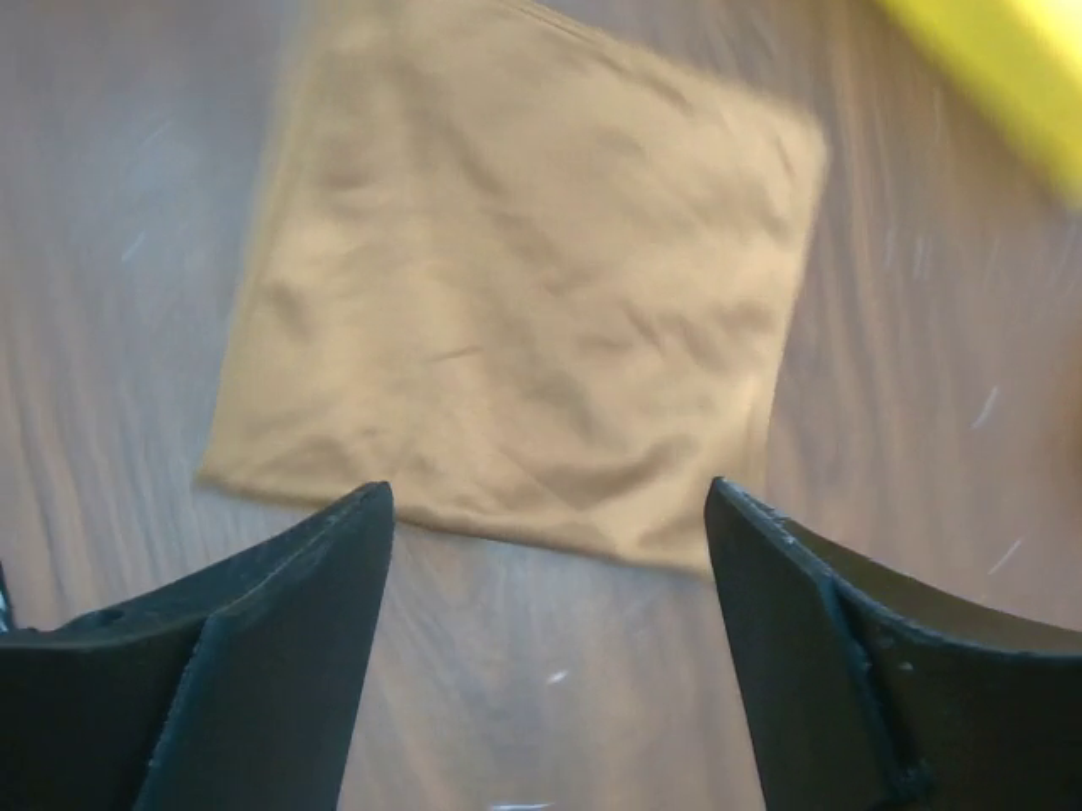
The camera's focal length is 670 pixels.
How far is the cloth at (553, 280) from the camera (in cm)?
31.6
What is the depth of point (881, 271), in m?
0.356
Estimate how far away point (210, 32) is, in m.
0.274
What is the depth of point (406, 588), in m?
0.290
